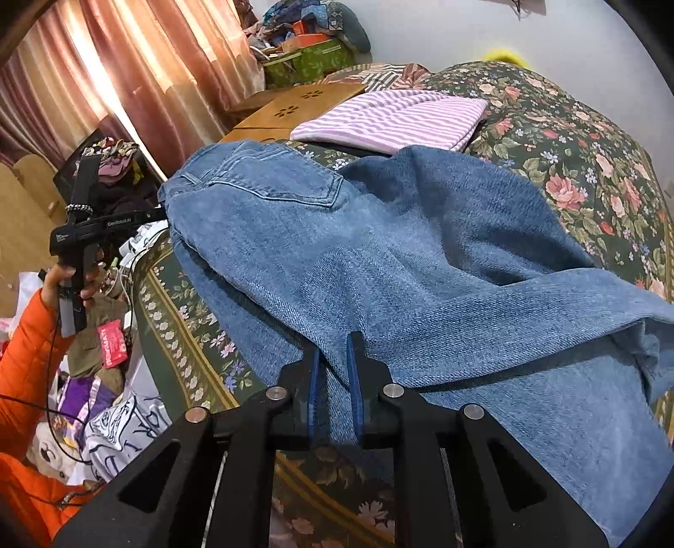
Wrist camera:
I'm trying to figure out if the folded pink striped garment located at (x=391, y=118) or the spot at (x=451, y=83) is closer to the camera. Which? folded pink striped garment located at (x=391, y=118)
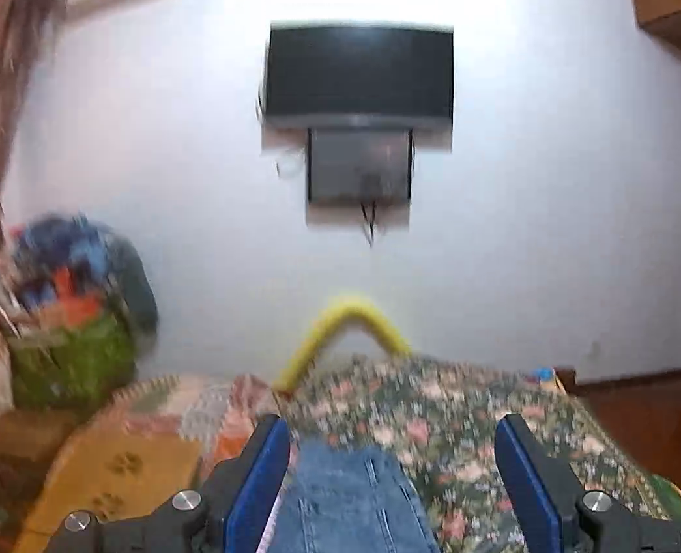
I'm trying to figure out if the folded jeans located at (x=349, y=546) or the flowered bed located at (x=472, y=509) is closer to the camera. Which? folded jeans
